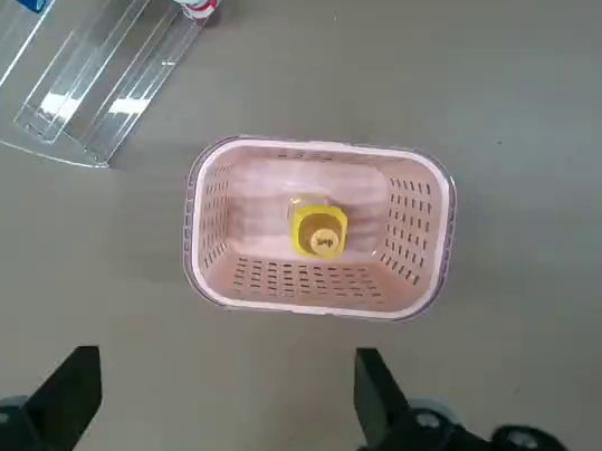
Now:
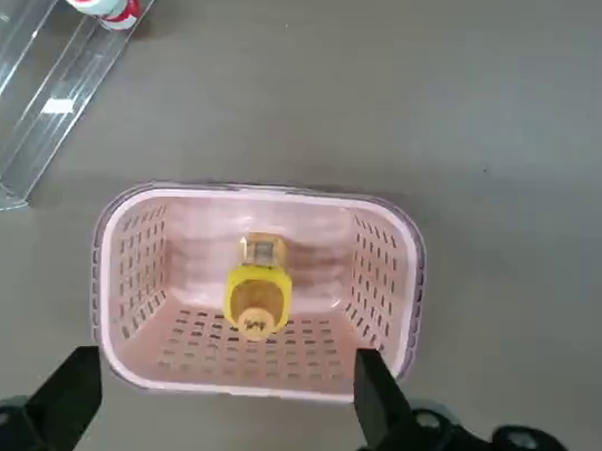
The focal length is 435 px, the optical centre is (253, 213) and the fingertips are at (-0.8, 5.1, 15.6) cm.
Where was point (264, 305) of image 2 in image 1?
[330, 228]
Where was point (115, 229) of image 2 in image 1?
[206, 172]
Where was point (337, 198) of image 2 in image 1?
[384, 148]
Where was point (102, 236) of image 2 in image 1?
[196, 176]
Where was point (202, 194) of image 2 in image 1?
[277, 145]
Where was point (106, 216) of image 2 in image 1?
[200, 161]
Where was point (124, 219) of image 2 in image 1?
[212, 165]
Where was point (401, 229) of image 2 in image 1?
[436, 173]
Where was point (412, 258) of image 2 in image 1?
[445, 196]
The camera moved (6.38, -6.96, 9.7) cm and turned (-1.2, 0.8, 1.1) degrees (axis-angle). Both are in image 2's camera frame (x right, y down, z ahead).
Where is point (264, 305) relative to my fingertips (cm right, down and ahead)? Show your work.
Match in image 1: (330, 228)
Lens distortion: small
Corrected for the turn = (330, 228) rotated by (1.2, -0.8, -1.1) degrees = (324, 217)
Parallax in y = 217 - 305 = -88 px
Pixels from centre = 217 - 213 = 4 px
Depth = (focal length * move down - pixels from centre * move ahead) / parallax = (435 * (-6.96) - 4 * 9.7) / (-88) = (-3027.6 - 38.8) / (-88) = -3066.4 / (-88) = 34.8 cm
Right of the camera = (x - centre x) * depth / focal length = (264 - 253) * 34.8 / 435 = 0.9 cm
Down from the camera = (y - centre y) * depth / focal length = (305 - 213) * 34.8 / 435 = 7.4 cm
Offset = (right, down, depth) - fingertips = (0.9, 7.4, 34.8) - (-0.8, 5.1, 15.6) = (1.7, 2.3, 19.2) cm
Between the fingers? no
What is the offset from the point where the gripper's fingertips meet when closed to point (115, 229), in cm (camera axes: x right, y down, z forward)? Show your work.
Match in image 1: (206, 172)
Lens distortion: small
Corrected for the turn = (206, 172) rotated by (1.2, -0.8, -1.1) degrees = (199, 164)
Parallax in x = 199 - 115 = 84 px
Pixels from centre = 199 - 253 = -54 px
Depth = (focal length * move right - pixels from centre * move ahead) / parallax = (435 * 6.38 - (-54) * 9.7) / 84 = (2775.3 - (-523.8)) / 84 = 3299.1 / 84 = 39.3 cm
Right of the camera = (x - centre x) * depth / focal length = (115 - 253) * 39.3 / 435 = -12.5 cm
Down from the camera = (y - centre y) * depth / focal length = (229 - 213) * 39.3 / 435 = 1.4 cm
Offset = (right, down, depth) - fingertips = (-12.5, 1.4, 39.3) - (-0.8, 5.1, 15.6) = (-11.7, -3.7, 23.7) cm
Between the fingers? no
